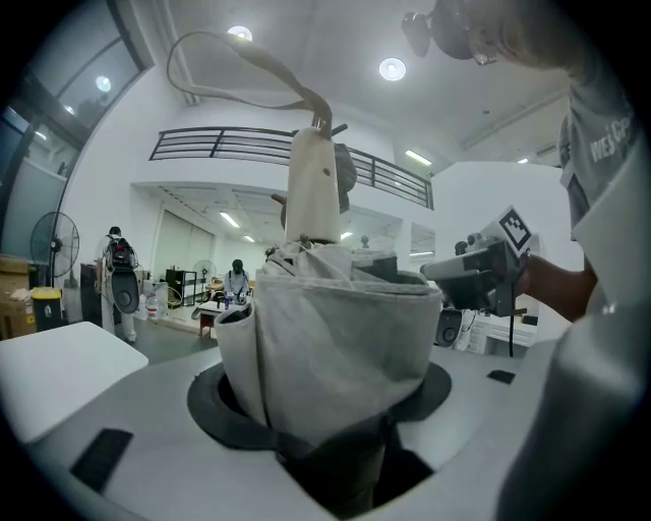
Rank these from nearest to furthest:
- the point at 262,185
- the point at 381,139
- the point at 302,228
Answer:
the point at 302,228
the point at 262,185
the point at 381,139

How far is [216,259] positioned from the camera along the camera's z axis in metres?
5.131

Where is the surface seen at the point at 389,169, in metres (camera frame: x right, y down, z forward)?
(1.396, -1.899, 2.777)

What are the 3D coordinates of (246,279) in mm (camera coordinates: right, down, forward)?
(-1254, 319, 2385)

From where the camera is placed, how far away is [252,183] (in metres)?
2.008

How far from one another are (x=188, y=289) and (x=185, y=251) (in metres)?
1.116

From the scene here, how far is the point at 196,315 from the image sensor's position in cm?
285.2

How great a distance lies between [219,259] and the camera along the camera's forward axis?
202.96 inches

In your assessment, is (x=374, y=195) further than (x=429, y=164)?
No

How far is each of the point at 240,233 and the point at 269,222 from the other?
1.555 meters

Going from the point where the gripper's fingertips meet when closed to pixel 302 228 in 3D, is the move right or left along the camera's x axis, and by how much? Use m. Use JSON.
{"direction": "left", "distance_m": 0.021}

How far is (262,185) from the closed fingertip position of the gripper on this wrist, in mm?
2412

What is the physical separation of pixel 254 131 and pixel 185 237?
3.559 m

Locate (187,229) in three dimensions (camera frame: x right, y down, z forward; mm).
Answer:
(-4018, -920, 3667)

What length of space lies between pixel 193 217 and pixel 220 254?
1773 millimetres

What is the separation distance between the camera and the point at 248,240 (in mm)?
5447

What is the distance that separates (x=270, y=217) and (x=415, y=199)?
11.734 feet

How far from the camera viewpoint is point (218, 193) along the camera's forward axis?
263.4cm

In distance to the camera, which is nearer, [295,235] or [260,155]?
[295,235]

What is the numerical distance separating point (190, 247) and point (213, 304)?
323.6 centimetres

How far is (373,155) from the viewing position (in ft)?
8.997

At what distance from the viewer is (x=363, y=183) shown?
2442mm

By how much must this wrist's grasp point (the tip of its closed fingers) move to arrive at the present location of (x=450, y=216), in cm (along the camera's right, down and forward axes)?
(242.4, -89.1, 224.8)

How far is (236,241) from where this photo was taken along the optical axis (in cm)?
534.7

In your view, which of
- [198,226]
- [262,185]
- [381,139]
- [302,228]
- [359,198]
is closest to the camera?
[302,228]

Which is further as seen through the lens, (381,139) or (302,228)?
(381,139)
